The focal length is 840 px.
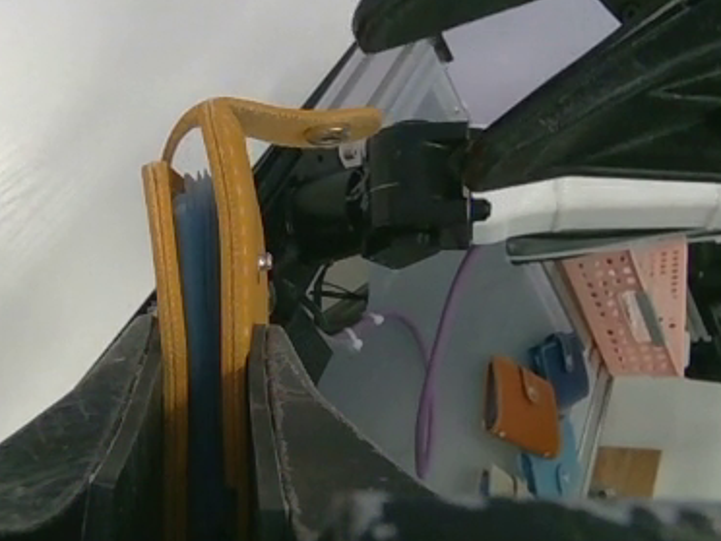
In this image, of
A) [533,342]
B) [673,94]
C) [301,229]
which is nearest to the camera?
[673,94]

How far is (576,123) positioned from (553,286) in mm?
854

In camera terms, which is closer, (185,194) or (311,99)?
(185,194)

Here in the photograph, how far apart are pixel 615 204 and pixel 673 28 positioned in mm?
365

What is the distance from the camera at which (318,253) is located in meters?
0.59

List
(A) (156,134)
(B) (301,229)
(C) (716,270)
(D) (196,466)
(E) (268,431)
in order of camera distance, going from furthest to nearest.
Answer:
1. (C) (716,270)
2. (B) (301,229)
3. (A) (156,134)
4. (D) (196,466)
5. (E) (268,431)

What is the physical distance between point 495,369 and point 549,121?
686 millimetres

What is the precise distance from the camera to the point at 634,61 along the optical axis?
16.2cm

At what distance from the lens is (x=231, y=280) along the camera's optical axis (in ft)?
0.40

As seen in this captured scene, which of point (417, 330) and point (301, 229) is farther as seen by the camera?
point (417, 330)

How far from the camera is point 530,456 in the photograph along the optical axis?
2.874ft

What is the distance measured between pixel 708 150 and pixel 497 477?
655 mm

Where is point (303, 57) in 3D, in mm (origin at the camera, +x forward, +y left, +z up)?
(656, 46, 168)

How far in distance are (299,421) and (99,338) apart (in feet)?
1.31

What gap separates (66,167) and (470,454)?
48.4cm

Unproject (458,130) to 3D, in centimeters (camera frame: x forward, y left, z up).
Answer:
(53.0, -5.8, 8.7)

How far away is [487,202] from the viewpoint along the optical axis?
520 mm

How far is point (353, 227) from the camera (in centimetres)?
56.2

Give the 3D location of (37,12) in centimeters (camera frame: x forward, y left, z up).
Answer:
(45.4, 18.4, 14.7)

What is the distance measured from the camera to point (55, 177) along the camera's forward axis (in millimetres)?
454

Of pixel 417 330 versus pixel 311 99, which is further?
pixel 417 330

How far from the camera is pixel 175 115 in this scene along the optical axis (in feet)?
1.76

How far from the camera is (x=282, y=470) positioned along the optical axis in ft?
0.27
